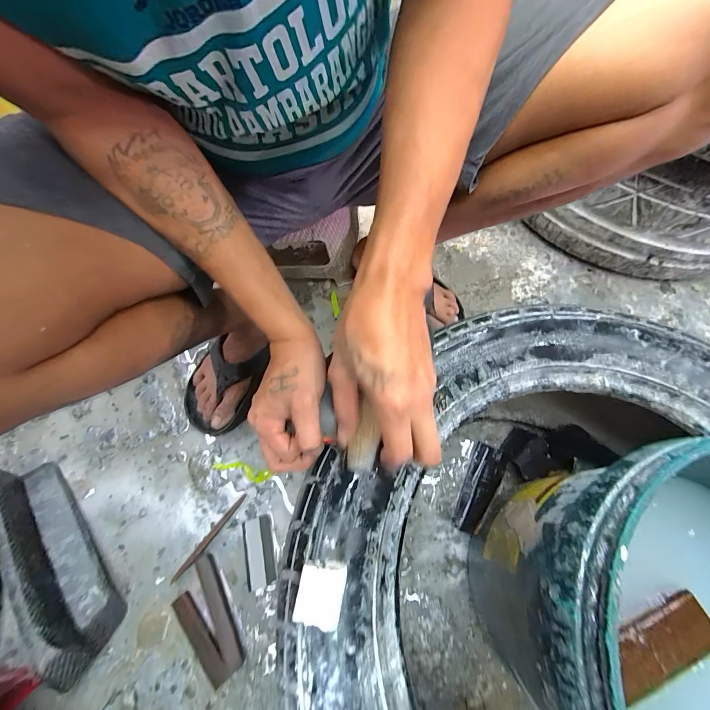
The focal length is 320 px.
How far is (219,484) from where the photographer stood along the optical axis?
1.664ft

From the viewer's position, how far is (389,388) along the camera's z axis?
0.686 feet

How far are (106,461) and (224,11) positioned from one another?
1.958 feet

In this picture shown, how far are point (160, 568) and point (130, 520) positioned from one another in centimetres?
8.7

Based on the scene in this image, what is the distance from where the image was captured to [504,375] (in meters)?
0.350

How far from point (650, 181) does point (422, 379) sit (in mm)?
582

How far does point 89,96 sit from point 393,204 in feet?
0.702

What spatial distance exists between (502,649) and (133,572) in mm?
492

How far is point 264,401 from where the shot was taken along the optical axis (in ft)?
0.912

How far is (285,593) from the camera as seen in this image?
267 millimetres

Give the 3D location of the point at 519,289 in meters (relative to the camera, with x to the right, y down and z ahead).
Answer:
(0.336, -0.133, 0.655)

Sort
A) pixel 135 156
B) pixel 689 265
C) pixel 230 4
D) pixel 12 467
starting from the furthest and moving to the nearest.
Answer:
pixel 689 265, pixel 12 467, pixel 135 156, pixel 230 4

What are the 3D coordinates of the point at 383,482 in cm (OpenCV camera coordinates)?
(2.7, 12.0, 30.1)

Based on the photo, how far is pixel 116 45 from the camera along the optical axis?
6.98 inches

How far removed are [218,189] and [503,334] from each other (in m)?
0.314

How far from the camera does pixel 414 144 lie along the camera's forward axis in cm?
21.9

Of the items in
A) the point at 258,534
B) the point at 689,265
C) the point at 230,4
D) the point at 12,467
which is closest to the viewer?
the point at 230,4

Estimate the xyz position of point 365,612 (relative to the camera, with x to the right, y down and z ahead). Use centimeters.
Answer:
(0.9, 21.1, 26.1)

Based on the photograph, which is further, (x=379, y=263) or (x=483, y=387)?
(x=483, y=387)

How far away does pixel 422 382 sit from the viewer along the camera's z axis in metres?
0.220

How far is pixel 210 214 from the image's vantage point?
0.261m

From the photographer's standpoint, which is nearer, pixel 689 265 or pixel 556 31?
pixel 556 31
